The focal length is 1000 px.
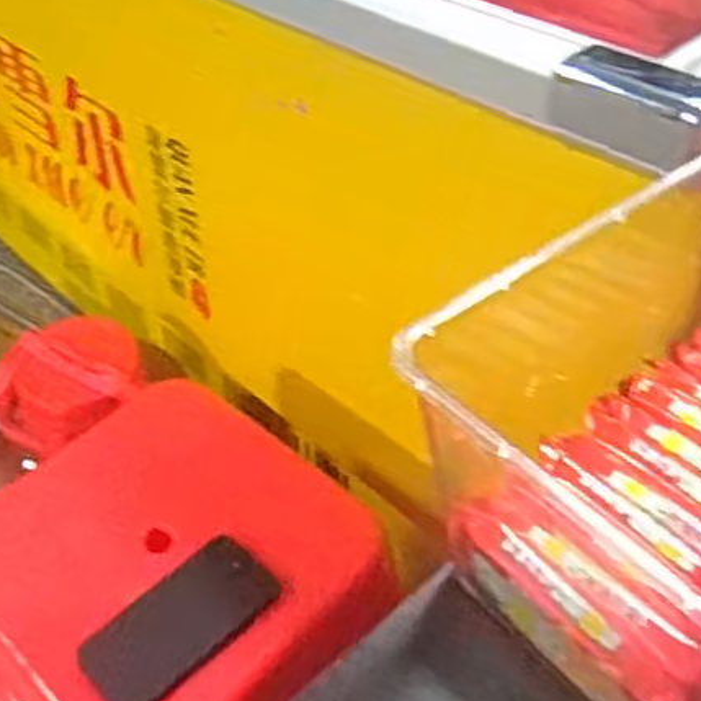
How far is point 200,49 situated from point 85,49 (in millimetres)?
197

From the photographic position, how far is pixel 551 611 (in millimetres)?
444

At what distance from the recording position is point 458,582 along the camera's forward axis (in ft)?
1.662

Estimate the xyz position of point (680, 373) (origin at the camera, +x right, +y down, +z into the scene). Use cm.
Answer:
(16.6, 0.9, 53.4)

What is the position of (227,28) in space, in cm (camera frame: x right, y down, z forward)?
(-12.0, -31.6, 94.1)

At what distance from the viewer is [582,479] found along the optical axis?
486 millimetres

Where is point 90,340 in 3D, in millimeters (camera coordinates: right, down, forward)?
(-294, -11, 1109)

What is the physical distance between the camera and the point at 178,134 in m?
1.017

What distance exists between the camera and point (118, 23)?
1006 mm

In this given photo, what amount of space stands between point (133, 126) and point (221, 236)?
16.1cm

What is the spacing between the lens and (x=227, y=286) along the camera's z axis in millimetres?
1097

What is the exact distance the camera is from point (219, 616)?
76.1cm

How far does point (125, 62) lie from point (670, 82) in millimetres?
639

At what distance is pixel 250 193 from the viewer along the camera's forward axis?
1.005 meters

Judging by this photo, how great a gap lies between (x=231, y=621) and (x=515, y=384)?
0.332 meters

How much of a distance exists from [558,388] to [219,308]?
637 millimetres

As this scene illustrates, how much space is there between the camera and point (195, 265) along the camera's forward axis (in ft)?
3.731

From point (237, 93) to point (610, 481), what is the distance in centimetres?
61.3
